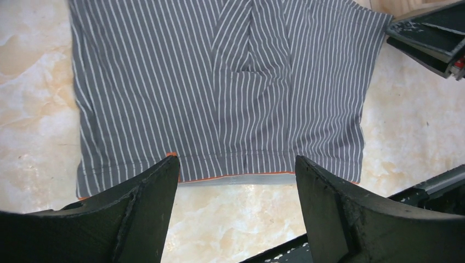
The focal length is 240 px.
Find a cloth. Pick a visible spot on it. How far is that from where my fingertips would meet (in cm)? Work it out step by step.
Where the fingertips would meet: at (236, 162), depth ≈ 14.9 cm
Cloth: at (223, 82), depth ≈ 25.4 cm
Ahead = object depth - fingertip depth = 25.4 - 14.9 = 10.5 cm
Right of the fingertips ≈ -1.4 cm
Down from the fingertips ≈ -7.2 cm
Straight-line distance = sqrt(ahead^2 + right^2 + down^2) = sqrt(10.5^2 + (-1.4)^2 + (-7.2)^2) = 12.8 cm
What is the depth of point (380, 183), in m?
0.33
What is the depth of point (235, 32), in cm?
26.0
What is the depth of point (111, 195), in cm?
8.5
